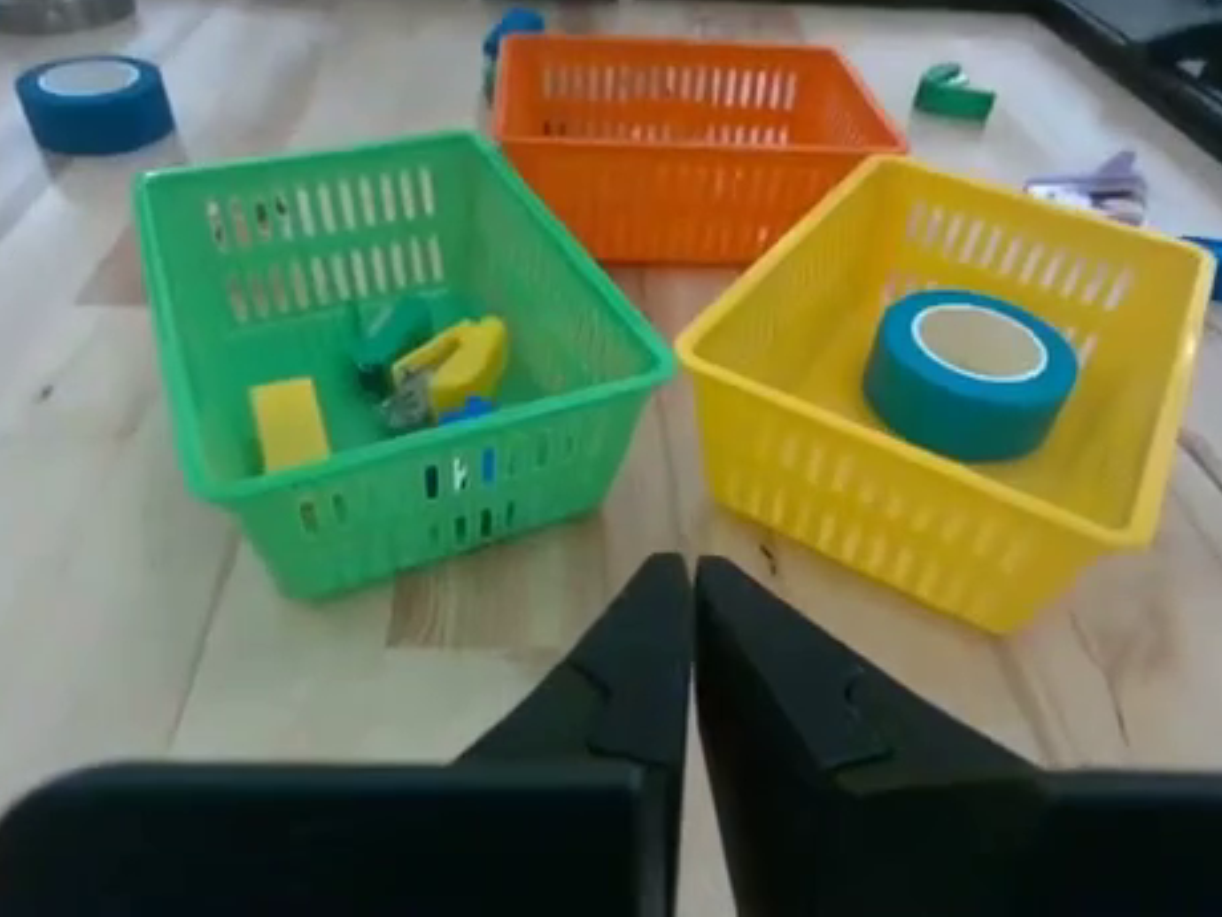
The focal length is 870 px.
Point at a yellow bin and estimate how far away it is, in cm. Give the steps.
Position in the image: (976, 535)
Endpoints: (698, 321), (1169, 460)
Apparent size = sqrt((1169 - 698)^2 + (460 - 321)^2) = 491 px
Actual size: about 11.3 cm
Distance from the camera = focal length * actual size / apparent size = 870 * 11.3 / 491 = 20.0 cm
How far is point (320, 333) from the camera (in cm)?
30.2
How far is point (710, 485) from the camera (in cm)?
24.5
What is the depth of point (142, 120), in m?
0.400
